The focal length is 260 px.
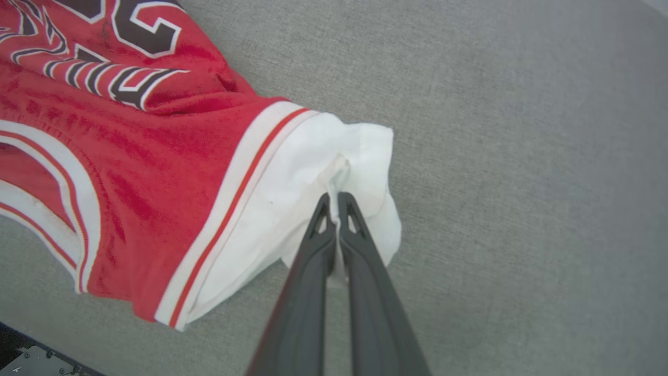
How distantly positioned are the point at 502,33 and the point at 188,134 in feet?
0.839

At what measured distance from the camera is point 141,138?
0.159m

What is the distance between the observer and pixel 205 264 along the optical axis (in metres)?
0.147

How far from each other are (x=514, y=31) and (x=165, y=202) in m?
0.301

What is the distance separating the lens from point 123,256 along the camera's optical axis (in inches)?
5.90

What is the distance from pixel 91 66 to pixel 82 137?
51 mm

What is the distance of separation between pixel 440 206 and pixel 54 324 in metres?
0.263

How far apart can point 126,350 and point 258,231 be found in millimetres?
115

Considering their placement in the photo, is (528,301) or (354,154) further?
(528,301)

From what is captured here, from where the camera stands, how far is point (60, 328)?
0.493 ft

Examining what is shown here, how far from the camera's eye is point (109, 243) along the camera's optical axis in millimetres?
150

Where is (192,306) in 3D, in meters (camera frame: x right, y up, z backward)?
(-0.080, -0.069, -0.142)

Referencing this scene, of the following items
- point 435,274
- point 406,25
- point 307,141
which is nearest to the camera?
point 307,141

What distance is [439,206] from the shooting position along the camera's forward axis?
6.67 inches

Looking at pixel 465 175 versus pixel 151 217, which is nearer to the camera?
pixel 151 217

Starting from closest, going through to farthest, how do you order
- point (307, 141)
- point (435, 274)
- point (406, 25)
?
point (307, 141)
point (435, 274)
point (406, 25)

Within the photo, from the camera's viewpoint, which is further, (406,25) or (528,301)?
(406,25)

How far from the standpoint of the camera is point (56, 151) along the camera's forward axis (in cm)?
15.4

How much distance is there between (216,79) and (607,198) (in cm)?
28.6

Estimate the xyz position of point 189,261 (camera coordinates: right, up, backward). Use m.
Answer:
(-0.084, -0.045, -0.147)

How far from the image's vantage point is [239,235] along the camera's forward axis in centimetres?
14.9

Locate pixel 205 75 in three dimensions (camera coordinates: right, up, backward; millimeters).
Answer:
(-70, 60, -138)

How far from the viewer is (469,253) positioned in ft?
0.545
